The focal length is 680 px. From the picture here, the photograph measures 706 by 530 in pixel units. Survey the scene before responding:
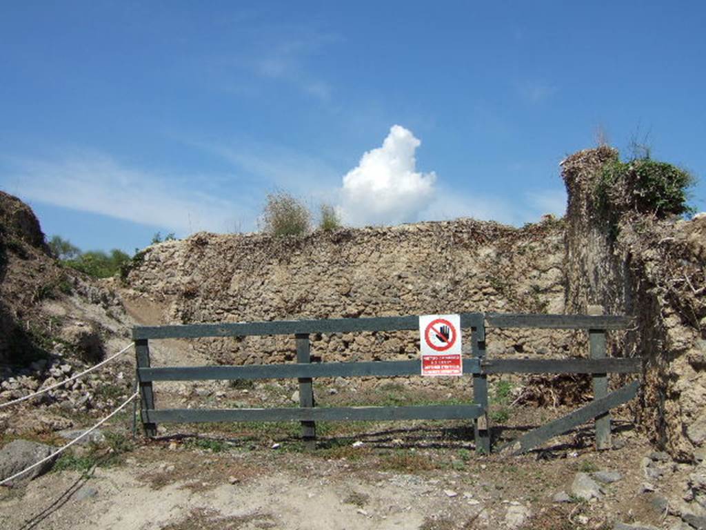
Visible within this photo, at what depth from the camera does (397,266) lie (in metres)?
13.8

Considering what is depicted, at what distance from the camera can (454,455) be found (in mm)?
6887

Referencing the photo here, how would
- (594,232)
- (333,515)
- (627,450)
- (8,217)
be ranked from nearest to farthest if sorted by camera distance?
(333,515)
(627,450)
(594,232)
(8,217)

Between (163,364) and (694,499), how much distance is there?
1030cm

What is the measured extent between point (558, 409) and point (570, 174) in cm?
370

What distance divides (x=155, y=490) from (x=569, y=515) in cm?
360

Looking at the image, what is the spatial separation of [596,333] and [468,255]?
21.3 feet

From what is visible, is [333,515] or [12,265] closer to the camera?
[333,515]

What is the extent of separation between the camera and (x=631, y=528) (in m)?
5.12

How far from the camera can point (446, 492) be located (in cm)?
594

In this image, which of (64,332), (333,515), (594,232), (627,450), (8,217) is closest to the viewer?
(333,515)

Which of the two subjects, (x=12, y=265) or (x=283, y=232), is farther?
(x=283, y=232)

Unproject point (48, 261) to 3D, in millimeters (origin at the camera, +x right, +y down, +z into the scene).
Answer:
(-6312, -79, 14086)

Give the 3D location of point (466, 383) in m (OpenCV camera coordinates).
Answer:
(2.13, 2.22, 12.78)

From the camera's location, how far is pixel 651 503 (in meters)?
5.50

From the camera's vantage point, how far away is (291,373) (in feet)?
23.4

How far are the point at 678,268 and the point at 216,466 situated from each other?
4872mm

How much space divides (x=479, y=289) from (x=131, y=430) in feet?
25.0

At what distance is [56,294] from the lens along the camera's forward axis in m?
13.2

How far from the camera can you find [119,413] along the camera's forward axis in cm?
909

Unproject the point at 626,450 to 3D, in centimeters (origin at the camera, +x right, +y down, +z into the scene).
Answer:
(272, 184, 675)

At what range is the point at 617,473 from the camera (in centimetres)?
614

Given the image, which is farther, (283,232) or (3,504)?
(283,232)
